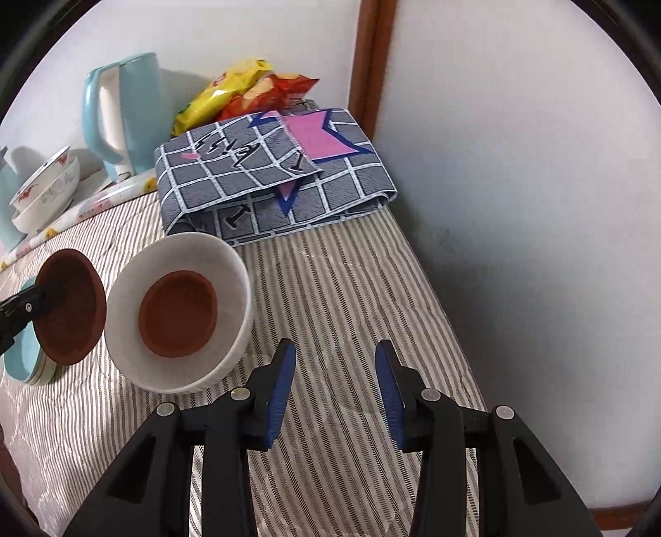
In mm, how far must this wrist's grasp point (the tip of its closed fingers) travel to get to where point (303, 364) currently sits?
72

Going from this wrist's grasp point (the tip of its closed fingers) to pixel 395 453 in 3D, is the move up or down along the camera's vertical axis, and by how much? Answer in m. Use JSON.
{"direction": "down", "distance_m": 0.094}

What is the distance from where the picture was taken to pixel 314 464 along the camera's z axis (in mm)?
148

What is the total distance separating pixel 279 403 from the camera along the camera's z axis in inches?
3.21

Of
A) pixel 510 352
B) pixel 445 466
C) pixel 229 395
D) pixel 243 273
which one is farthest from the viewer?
pixel 510 352

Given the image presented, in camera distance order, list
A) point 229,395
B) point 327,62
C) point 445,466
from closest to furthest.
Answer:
1. point 445,466
2. point 229,395
3. point 327,62

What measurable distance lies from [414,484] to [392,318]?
147 mm

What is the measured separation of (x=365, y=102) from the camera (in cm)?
43.5

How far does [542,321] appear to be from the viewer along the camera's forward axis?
8.63 inches

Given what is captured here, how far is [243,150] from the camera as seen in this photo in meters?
0.256

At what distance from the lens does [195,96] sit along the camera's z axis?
298 mm

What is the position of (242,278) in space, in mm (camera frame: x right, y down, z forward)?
(-62, -2, 162)

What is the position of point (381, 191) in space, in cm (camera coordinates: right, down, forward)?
(4.6, -9.2, 24.4)

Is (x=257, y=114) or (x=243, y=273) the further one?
(x=257, y=114)

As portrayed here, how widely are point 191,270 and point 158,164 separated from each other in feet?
0.529

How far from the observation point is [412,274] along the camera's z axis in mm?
247

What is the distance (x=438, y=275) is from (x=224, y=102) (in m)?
0.450

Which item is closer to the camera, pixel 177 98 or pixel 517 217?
pixel 517 217

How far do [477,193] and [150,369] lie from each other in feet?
1.268

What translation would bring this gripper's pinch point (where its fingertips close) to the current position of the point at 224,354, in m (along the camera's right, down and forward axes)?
(-0.074, 0.012, 0.023)

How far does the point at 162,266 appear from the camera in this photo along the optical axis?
173 mm

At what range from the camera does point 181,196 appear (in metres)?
0.192

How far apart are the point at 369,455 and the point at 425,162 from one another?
404mm

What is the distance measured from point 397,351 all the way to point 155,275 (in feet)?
0.692

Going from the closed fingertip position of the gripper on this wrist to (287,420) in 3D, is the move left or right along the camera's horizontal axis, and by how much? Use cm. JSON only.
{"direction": "left", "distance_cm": 3.6}

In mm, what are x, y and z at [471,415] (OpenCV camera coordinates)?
(46, 46, 69)

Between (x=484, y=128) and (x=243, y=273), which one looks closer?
(x=243, y=273)
